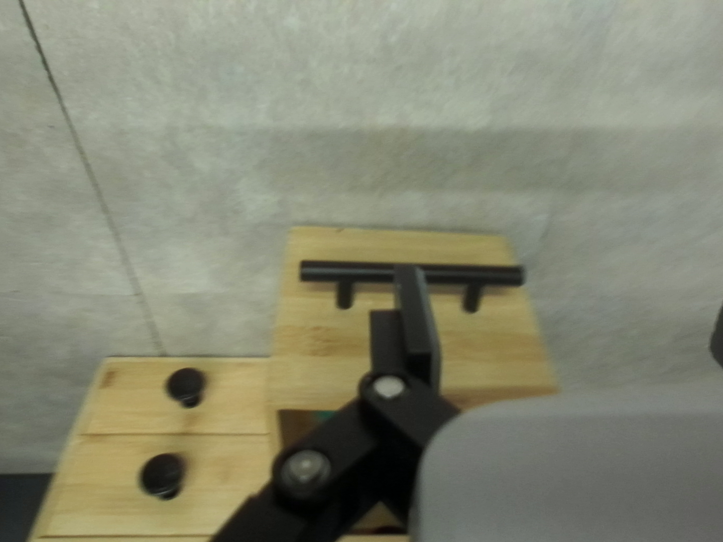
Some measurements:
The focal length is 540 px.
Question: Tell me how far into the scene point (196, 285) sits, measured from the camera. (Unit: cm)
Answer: 43.6 cm.

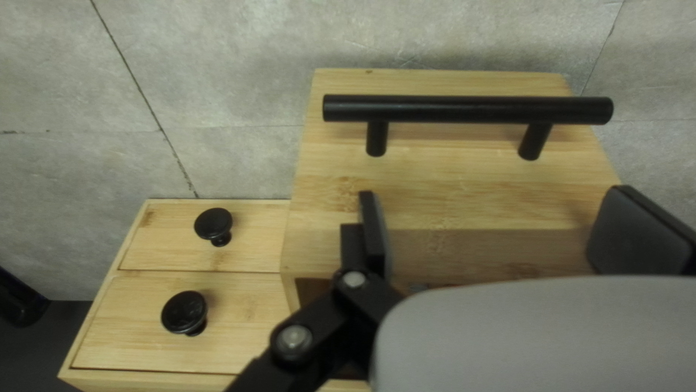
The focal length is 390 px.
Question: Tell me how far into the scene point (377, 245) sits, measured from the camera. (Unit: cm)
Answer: 11.5 cm.

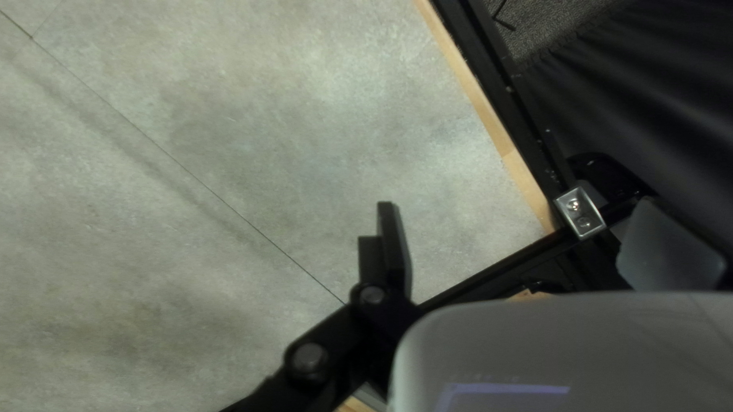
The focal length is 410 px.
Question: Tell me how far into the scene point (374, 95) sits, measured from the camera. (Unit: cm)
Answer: 23.6 cm.

